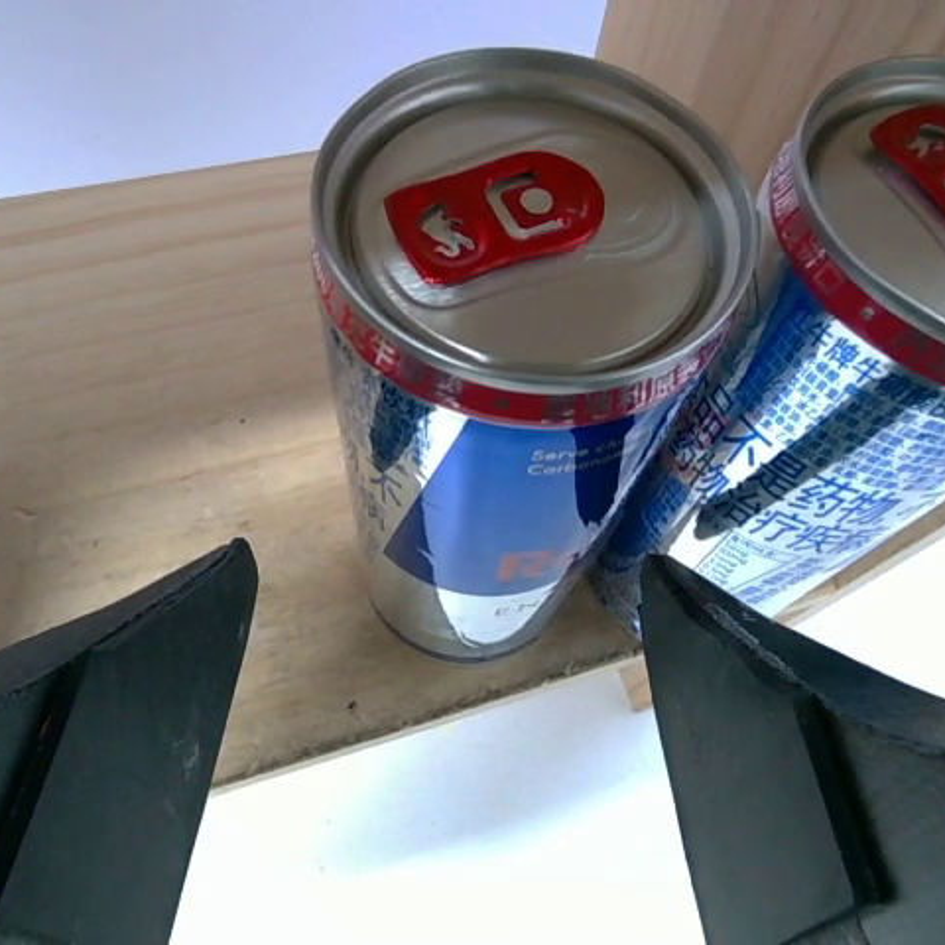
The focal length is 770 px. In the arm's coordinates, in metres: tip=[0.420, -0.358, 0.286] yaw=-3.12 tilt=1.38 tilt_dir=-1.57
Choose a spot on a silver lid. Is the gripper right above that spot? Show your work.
Silver lid: pixel (611, 205)
Spot straight below the gripper: (444, 569)
Error right in the picture ≈ 0.013 m
Error up in the picture ≈ 0.017 m
Picture right, in the arm's axes = (cos(yaw), sin(yaw)) = (cos(-3.12), sin(-3.12)) = (-1.000, -0.022)
Picture up, in the arm's axes = (-sin(yaw), cos(yaw)) = (0.022, -1.000)
Move = error right * picture right + error up * picture up = 0.013 * (-1.000, -0.022) + 0.017 * (0.022, -1.000) = (-0.013, -0.017) m
New position = tip + move = (0.420, -0.358) + (-0.013, -0.017) = (0.407, -0.375) m
Distance to move = sqrt((-0.013)^2 + (-0.017)^2) = 0.021 m
Lined up (within 0.02 m)? 0.021 >= 0.02, so no
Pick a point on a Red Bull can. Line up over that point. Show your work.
Red Bull can: pixel (926, 335)
Spot straight below the gripper: (444, 569)
Error right in the picture ≈ 0.047 m
Error up in the picture ≈ 0.000 m
Picture right, in the arm's axes = (cos(yaw), sin(yaw)) = (cos(-3.12), sin(-3.12)) = (-1.000, -0.022)
Picture up, in the arm's axes = (-sin(yaw), cos(yaw)) = (0.022, -1.000)
Move = error right * picture right + error up * picture up = 0.047 * (-1.000, -0.022) + 0.000 * (0.022, -1.000) = (-0.047, -0.001) m
New position = tip + move = (0.420, -0.358) + (-0.047, -0.001) = (0.373, -0.359) m
Distance to move = sqrt((-0.047)^2 + (-0.001)^2) = 0.047 m
Lined up before the move (within 0.02 m)? 0.047 >= 0.02, so no
